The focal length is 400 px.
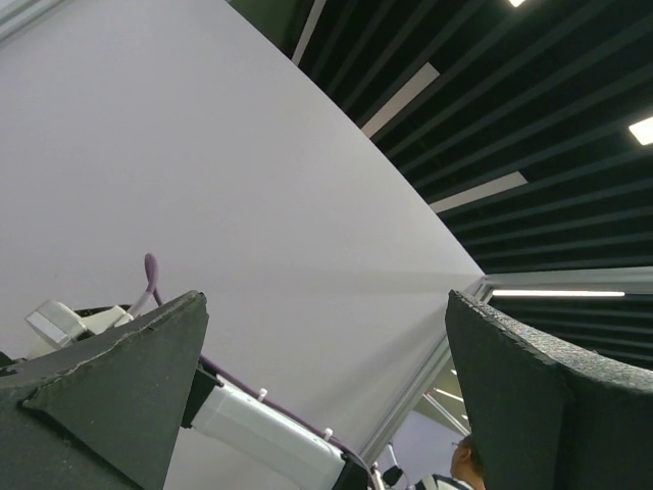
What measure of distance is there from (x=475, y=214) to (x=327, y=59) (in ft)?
5.475

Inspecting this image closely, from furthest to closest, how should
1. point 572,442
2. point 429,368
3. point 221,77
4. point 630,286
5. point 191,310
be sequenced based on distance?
point 429,368, point 221,77, point 630,286, point 191,310, point 572,442

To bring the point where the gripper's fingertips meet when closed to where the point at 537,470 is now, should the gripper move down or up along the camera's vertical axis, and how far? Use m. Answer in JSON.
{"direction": "down", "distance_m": 0.029}

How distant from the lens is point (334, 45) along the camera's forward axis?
9.661 feet

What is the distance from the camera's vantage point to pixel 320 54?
311.7cm

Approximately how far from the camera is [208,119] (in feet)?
2.570

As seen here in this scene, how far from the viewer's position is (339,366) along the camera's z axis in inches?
32.40

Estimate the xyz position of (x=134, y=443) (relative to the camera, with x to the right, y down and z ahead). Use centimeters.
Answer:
(-4.6, 4.6, 9.4)

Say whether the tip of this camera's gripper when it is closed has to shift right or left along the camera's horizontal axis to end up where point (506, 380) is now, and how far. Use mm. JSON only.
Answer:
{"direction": "right", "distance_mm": 44}

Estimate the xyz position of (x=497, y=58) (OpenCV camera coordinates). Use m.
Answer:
(0.912, -1.017, 2.118)

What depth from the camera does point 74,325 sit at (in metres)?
0.317

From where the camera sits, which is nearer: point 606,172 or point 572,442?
point 572,442

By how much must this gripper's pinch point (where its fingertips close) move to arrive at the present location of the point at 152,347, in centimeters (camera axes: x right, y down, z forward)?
(-4.5, 0.7, -4.6)

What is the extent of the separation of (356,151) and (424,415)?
297.6 cm

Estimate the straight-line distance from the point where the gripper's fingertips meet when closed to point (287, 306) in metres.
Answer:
0.661

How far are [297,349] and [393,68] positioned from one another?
2.444 meters

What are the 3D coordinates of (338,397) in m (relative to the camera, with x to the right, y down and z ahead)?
(0.023, 0.304, 0.817)

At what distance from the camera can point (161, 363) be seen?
0.109 metres

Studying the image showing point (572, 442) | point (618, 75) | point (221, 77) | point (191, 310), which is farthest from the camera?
point (618, 75)

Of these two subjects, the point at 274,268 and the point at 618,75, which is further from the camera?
the point at 618,75

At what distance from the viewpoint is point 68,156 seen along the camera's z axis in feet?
2.300

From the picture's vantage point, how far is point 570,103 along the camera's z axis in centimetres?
197.6

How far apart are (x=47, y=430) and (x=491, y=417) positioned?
10.0cm

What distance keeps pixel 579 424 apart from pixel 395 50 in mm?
2850

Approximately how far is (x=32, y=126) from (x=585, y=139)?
229.0 cm

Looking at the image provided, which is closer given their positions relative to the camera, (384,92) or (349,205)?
(349,205)

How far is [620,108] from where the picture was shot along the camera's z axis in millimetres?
1835
